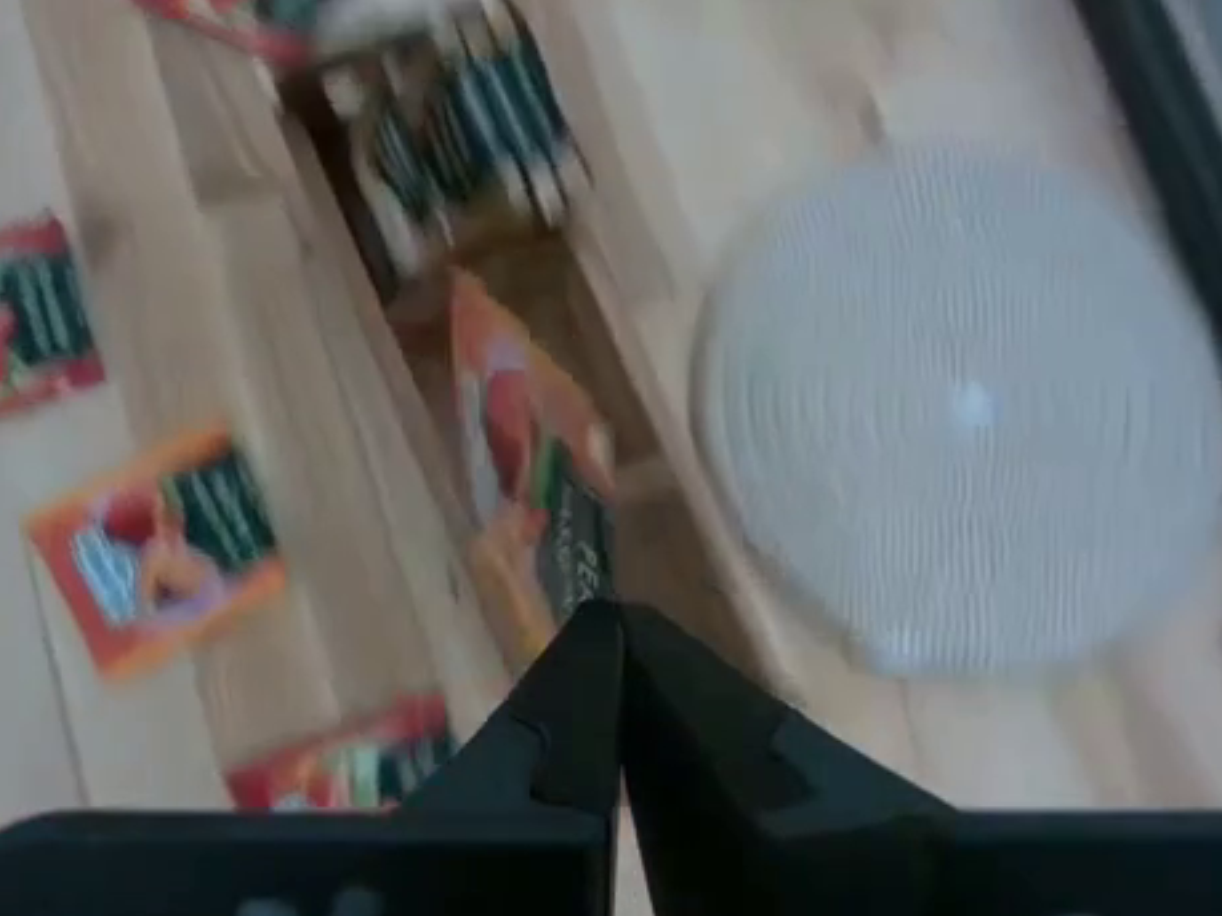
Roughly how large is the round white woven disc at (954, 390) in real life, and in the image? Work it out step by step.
Physical size ≈ 19.2 cm
Edges: (847, 175), (1085, 651)
Size in pixels = √((1085 - 847)² + (651 - 175)²) = 532 px
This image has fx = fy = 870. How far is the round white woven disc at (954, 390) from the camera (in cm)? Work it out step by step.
Depth = focal length · physical size / size in pixels = 870 · 19.2 / 532 = 31.4 cm
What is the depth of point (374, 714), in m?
0.294
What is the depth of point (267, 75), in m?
0.326
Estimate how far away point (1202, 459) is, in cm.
31.5
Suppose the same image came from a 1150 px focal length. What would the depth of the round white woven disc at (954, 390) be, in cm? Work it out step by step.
Depth = focal length · physical size / size in pixels = 1150 · 19.2 / 532 = 41.5 cm
